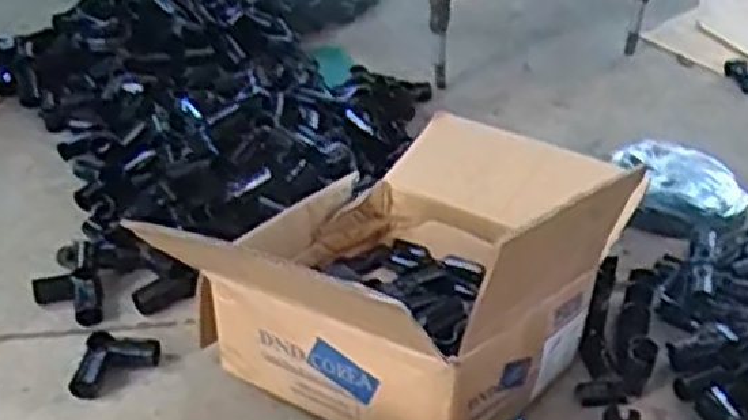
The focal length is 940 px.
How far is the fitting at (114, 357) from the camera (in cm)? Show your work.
Edge pixels: (68, 389), (160, 342)
True size ≈ 11.9 cm
Apparent size = √((160 − 68)² + (389 − 342)²) = 103 px
Depth = focal length × true size ÷ apparent size = 940 × 11.9 ÷ 103 = 108.6 cm
